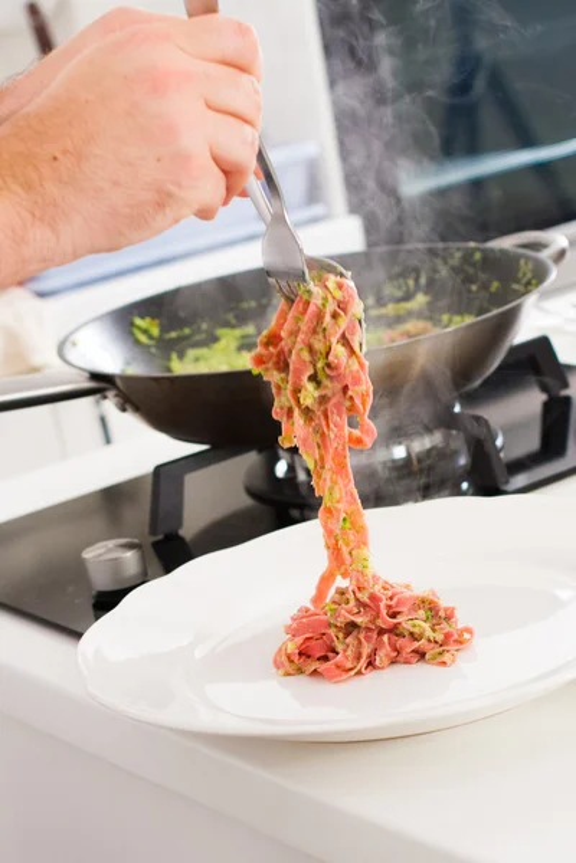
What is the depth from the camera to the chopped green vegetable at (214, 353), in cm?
175.1
